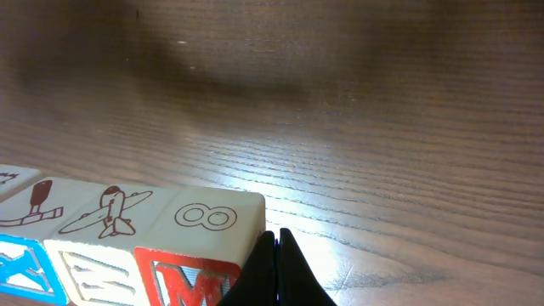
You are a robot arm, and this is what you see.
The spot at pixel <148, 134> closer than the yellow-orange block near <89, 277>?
nope
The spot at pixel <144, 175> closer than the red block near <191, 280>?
nope
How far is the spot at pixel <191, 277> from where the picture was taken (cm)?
8.0 centimetres
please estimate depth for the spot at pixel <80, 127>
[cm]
20.6 centimetres
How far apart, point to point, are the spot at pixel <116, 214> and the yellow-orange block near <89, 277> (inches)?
0.8 inches
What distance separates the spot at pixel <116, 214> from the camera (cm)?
9.1 centimetres
